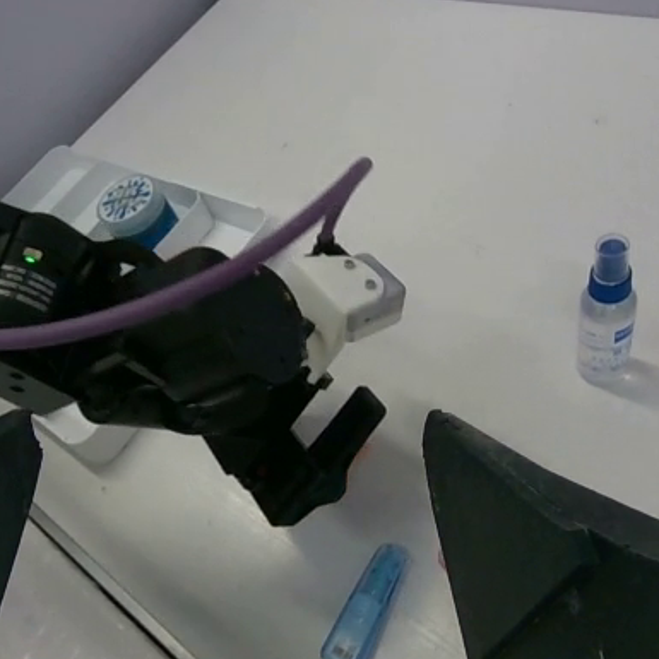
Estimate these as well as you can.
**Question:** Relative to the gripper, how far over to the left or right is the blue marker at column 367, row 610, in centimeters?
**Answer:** Right by 7.5 centimeters

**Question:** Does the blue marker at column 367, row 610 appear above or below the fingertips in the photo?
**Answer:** Below

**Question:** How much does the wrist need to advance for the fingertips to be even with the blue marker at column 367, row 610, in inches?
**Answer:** 2.3 inches

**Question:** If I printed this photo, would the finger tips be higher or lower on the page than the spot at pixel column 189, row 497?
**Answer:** Higher

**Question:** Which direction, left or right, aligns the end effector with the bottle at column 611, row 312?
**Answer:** Right

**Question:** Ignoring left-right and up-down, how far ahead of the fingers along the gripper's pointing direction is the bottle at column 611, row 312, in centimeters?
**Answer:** 18.5 centimeters

